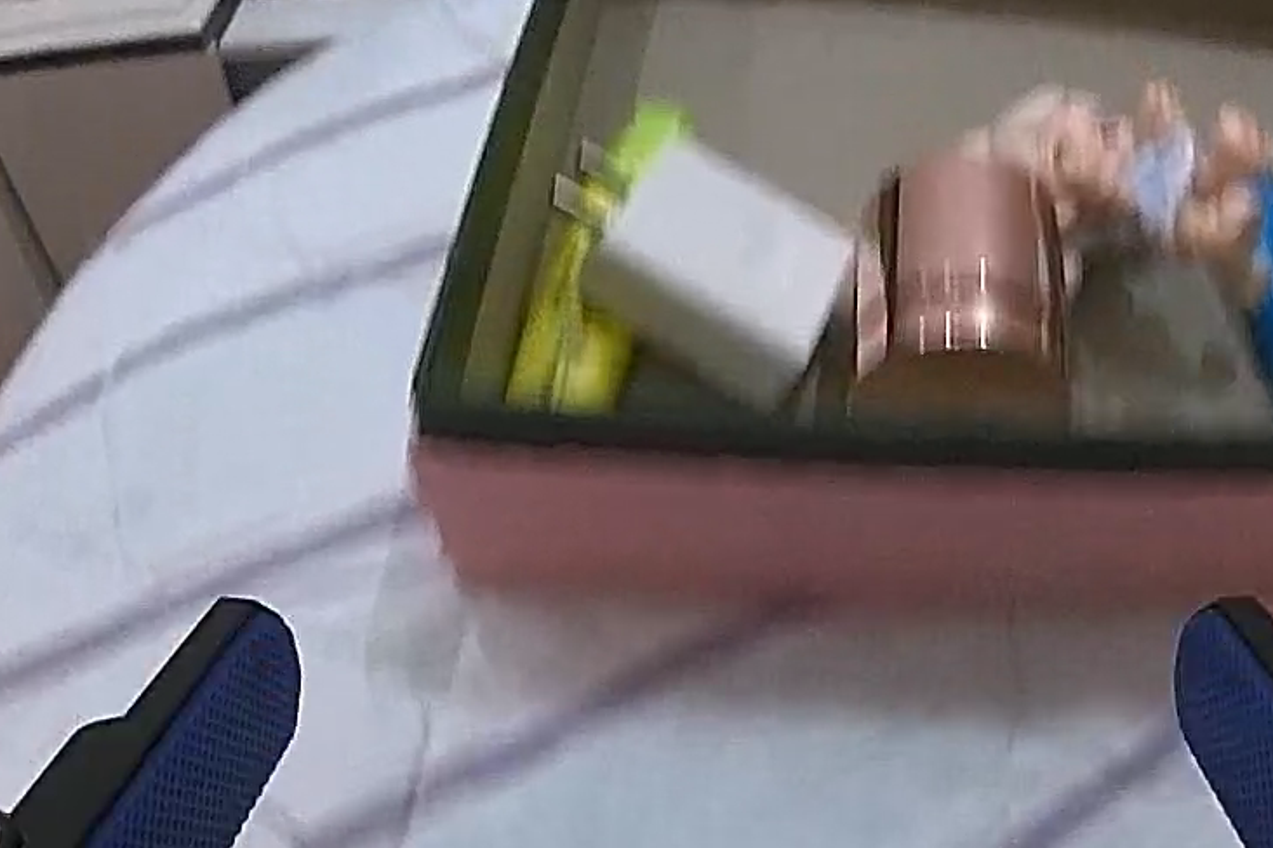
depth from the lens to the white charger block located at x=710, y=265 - 8.8in.
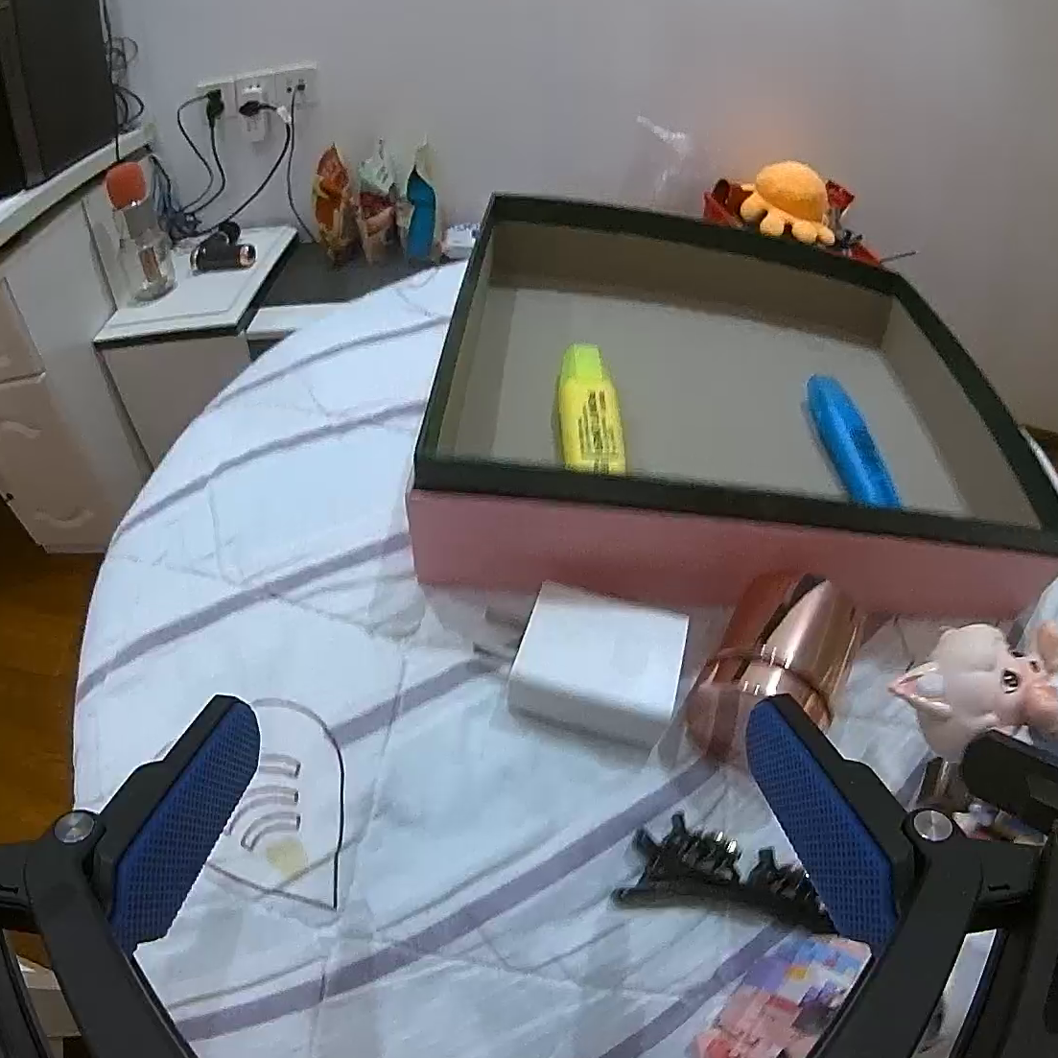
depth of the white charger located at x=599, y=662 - 6.7in.
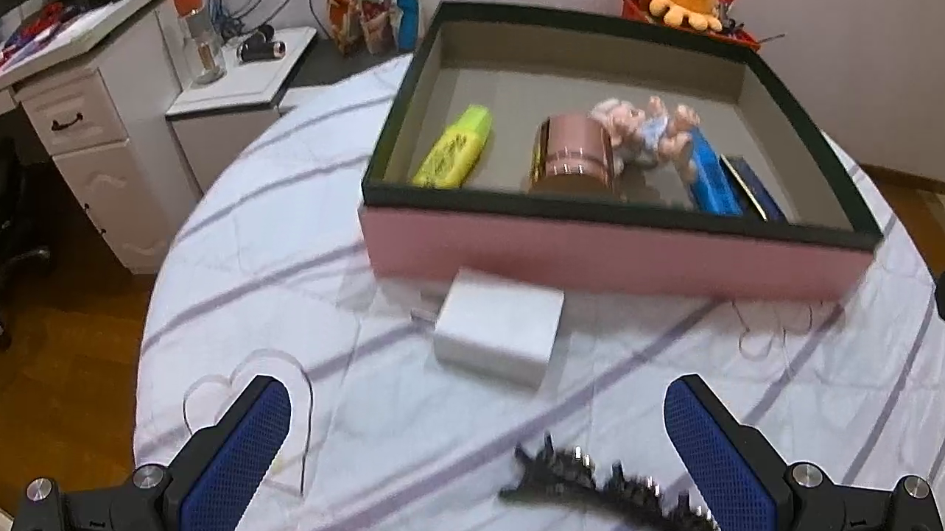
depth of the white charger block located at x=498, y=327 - 7.4in.
